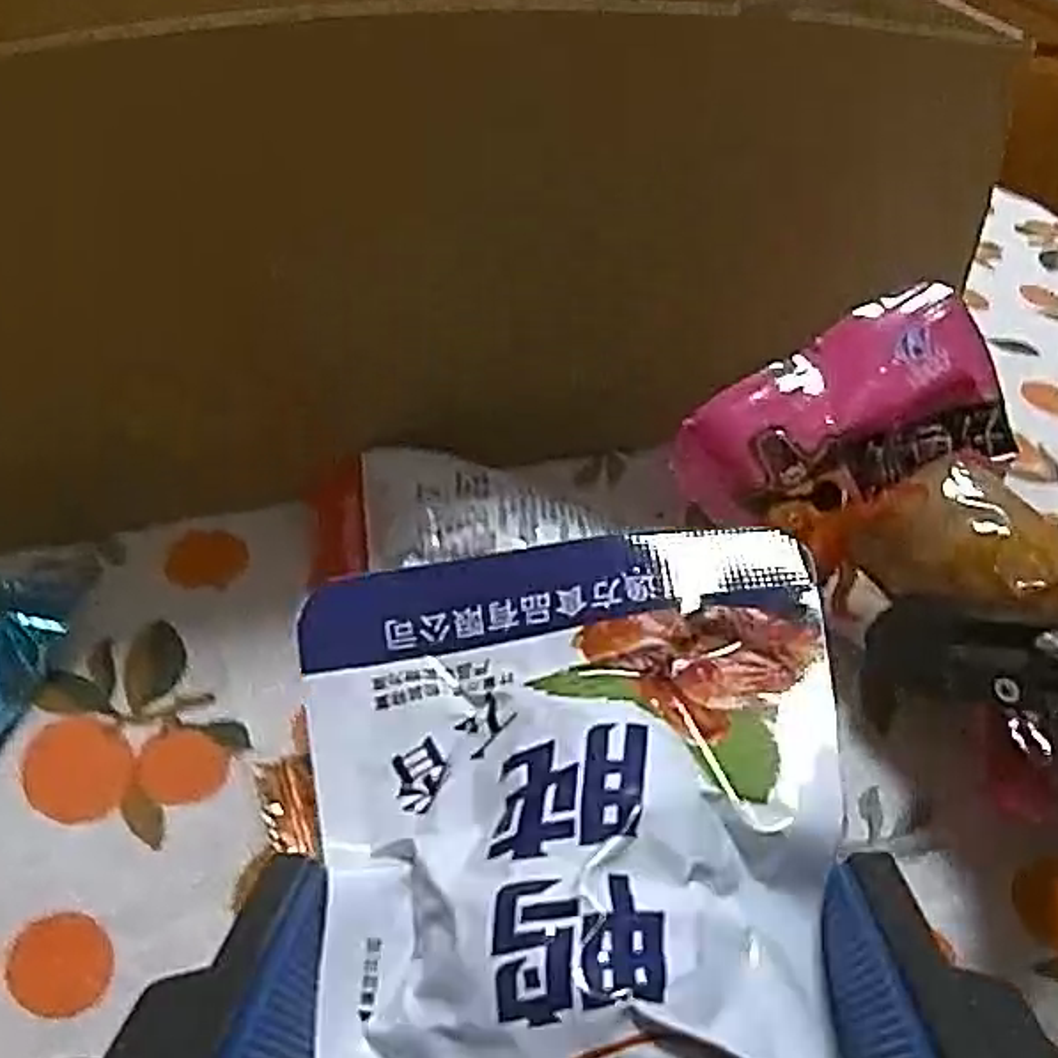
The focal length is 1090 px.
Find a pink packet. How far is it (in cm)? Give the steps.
Location: (897, 383)
Opposite edges: (813, 344), (857, 498)
Size in the image = sqrt((857 - 813)^2 + (498 - 344)^2) = 160 px
True size: about 3.5 cm
Depth = focal length * true size / size in the image = 1090 * 3.5 / 160 = 23.8 cm
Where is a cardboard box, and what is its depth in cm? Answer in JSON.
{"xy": [139, 208], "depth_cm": 19.1}
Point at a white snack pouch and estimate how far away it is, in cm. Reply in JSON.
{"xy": [573, 761], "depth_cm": 12.0}
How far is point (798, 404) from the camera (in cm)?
22.6
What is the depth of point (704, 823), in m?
0.115
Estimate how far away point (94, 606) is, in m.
0.227
